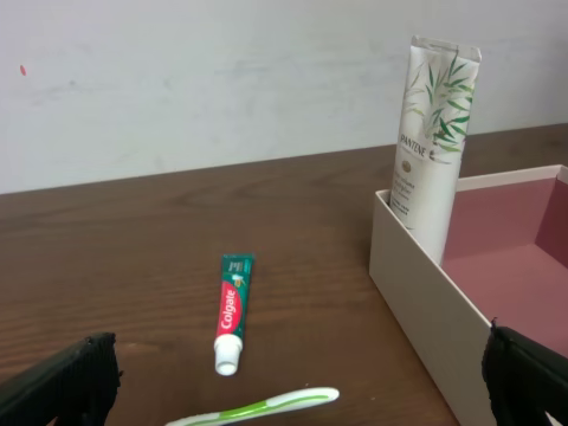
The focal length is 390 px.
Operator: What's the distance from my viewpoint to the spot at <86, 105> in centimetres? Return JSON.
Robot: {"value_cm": 53.8}
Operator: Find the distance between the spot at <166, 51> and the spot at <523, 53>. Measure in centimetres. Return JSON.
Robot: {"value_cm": 56.7}
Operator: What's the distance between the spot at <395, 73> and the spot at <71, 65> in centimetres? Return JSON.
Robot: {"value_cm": 46.5}
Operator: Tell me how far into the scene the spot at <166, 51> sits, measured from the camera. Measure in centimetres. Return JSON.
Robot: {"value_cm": 52.1}
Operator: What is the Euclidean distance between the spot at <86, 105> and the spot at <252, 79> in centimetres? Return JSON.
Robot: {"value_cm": 23.4}
